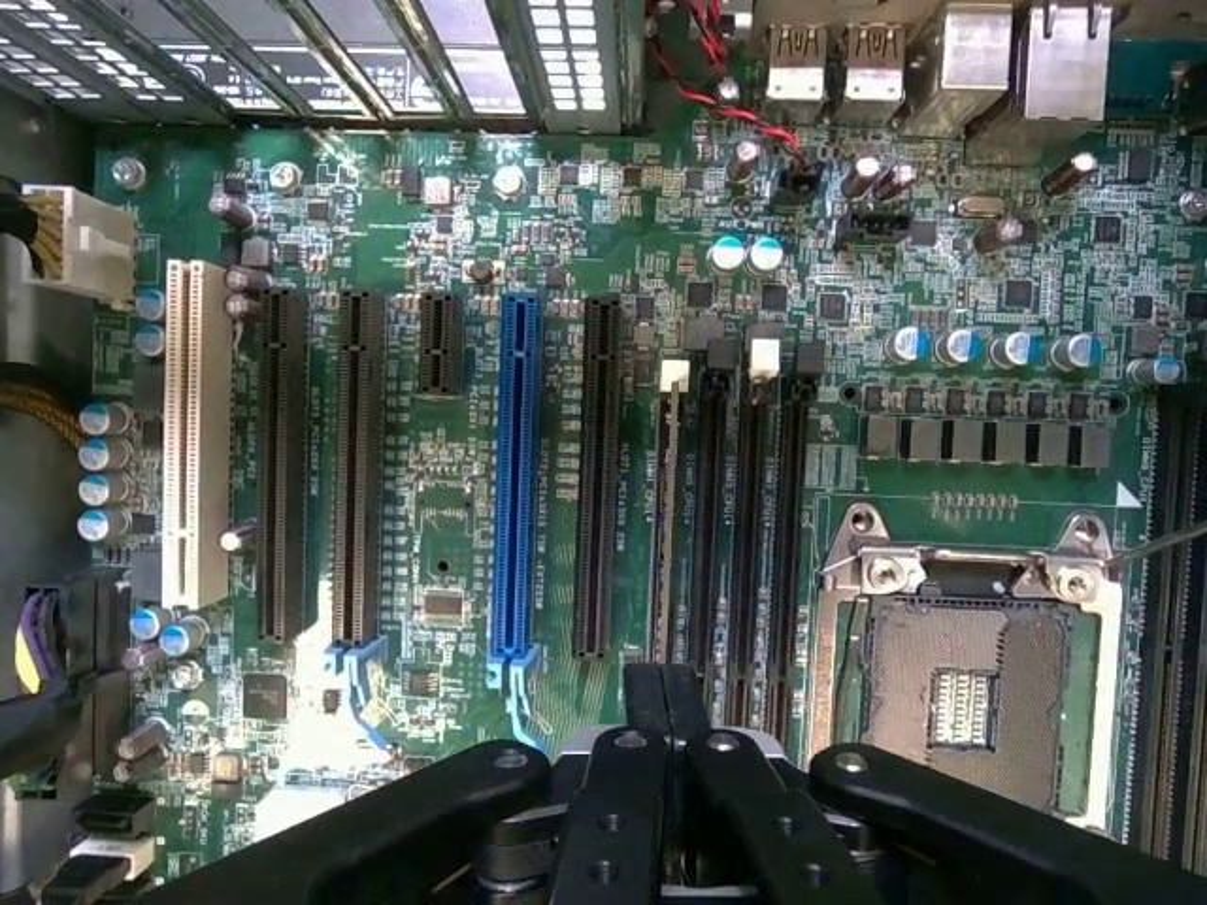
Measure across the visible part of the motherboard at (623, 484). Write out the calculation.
Physical size ≈ 26.5 cm
Endpoints: (127, 503), (1154, 465)
Size in the image = √((1154 - 127)² + (503 - 465)²) = 1028 px
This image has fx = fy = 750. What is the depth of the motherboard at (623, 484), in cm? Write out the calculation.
Depth = focal length × physical size / size in the image = 750 × 26.5 / 1028 = 19.3 cm
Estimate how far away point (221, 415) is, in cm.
18.8
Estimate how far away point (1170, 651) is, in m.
0.18
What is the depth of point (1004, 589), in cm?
18.6
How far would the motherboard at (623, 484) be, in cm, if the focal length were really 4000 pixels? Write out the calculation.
Depth = focal length × physical size / size in the image = 4000 × 26.5 / 1028 = 103.1 cm
